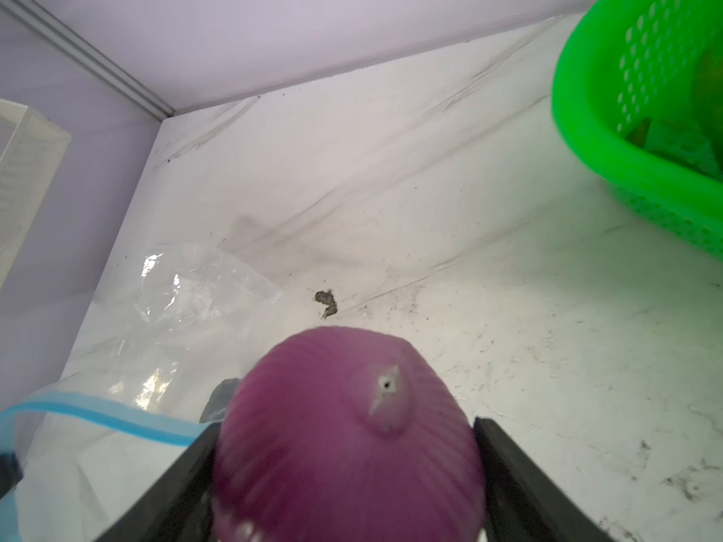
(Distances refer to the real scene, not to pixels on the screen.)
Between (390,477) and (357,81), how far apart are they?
0.396m

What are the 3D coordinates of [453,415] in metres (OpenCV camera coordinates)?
(0.024, 0.036, 0.083)

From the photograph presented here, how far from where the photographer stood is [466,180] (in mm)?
269

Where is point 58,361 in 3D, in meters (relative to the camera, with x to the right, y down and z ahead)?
(-0.572, 0.159, 0.553)

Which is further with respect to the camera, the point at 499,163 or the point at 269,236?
the point at 269,236

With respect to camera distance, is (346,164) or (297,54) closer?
(346,164)

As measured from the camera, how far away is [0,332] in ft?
1.593

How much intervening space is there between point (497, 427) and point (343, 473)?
0.158 feet

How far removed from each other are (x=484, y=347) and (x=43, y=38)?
796 millimetres

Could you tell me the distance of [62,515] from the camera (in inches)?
16.16

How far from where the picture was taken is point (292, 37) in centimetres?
38.9

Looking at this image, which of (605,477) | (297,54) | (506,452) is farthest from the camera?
(297,54)

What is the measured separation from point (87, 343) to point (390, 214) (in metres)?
0.571

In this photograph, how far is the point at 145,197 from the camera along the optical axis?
555 mm

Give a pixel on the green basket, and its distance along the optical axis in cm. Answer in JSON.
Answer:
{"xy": [601, 141], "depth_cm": 14.2}

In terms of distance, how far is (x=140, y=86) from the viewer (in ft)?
1.913

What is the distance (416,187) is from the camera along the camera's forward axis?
290 millimetres

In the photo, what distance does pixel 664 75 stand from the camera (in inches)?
7.58
